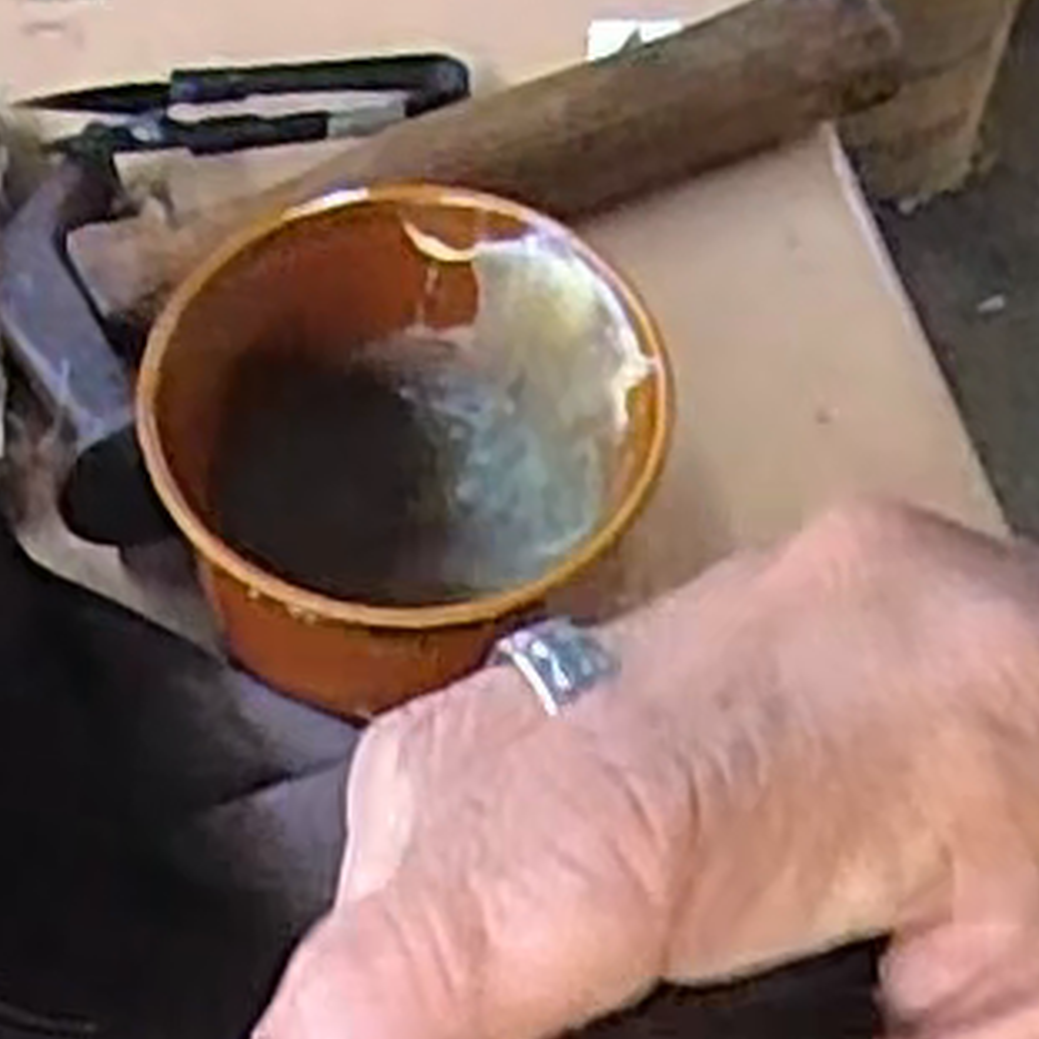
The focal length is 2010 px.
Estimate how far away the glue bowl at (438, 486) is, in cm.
35.5
